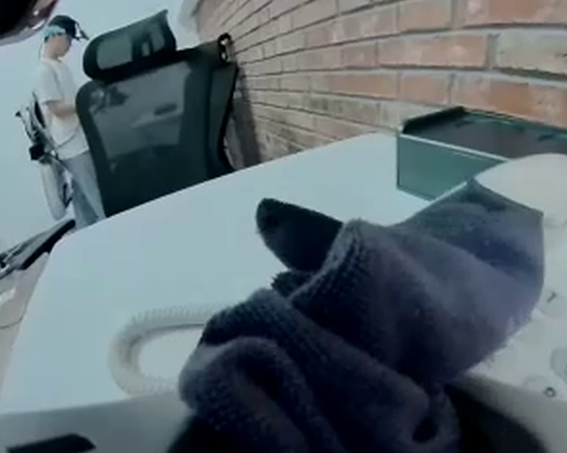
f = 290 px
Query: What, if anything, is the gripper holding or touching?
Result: The gripper appears to be holding a dark, bluish-grey piece of knitted fabric.
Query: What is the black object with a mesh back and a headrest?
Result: An office chair.
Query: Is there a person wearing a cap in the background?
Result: Yes, at the upper left.
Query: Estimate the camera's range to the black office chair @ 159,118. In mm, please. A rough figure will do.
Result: 924mm
